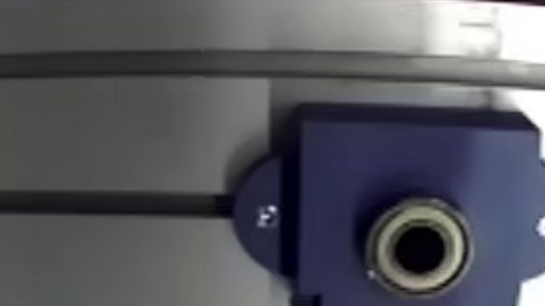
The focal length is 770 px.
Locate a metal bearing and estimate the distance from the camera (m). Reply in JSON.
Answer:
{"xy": [422, 245], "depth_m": 0.237}

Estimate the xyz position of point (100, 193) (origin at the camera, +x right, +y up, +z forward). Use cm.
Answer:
(-6.2, -1.4, 27.3)

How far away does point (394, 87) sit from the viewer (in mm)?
250

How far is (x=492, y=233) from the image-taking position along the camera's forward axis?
238 millimetres

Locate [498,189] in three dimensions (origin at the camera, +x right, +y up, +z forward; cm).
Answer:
(7.0, -1.1, 23.3)

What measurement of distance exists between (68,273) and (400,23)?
0.490ft

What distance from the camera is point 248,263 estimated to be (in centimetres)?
27.3

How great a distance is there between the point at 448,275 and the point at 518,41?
0.08 m

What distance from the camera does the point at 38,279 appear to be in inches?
11.00

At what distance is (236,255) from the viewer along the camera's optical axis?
0.892ft

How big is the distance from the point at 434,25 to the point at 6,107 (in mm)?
149

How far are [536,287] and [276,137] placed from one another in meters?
0.11

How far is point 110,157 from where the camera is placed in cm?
26.4

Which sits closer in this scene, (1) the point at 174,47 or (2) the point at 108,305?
(1) the point at 174,47

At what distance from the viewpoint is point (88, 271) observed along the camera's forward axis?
10.92 inches

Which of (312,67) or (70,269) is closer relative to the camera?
(312,67)

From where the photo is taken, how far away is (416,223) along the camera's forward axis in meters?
0.23

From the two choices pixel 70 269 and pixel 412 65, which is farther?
pixel 70 269
